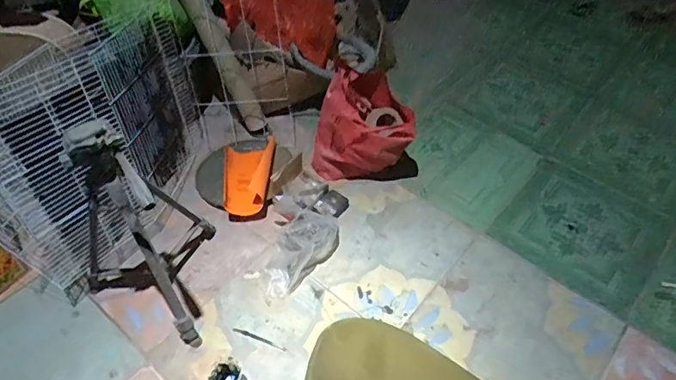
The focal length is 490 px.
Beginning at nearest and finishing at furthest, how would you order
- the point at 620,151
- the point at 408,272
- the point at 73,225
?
the point at 73,225
the point at 408,272
the point at 620,151

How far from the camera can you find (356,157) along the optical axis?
1.359 m

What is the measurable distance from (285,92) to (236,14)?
0.844 feet

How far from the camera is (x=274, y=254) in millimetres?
1248

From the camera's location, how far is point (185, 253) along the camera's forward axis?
1.251 meters

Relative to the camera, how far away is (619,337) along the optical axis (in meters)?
1.111

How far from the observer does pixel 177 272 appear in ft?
4.075

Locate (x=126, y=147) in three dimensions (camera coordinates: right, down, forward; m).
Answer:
(-0.484, -0.098, 1.113)

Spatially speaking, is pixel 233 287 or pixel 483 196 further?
pixel 483 196

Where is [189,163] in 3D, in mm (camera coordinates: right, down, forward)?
(-430, -76, 1408)

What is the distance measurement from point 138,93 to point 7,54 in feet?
0.897

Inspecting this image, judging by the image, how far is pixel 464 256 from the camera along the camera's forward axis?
1.238 metres

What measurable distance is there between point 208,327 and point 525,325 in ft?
2.425

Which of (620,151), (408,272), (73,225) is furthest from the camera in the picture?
(620,151)

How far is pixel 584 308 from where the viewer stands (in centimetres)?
116.3

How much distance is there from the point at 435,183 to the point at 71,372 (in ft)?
3.332

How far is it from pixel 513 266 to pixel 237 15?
3.311 feet

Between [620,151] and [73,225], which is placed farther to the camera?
[620,151]

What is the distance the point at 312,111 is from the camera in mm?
1498

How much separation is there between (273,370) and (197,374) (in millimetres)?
173

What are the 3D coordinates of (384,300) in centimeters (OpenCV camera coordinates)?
(11.2, 27.0, 118.5)

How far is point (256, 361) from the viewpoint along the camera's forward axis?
1.055 m
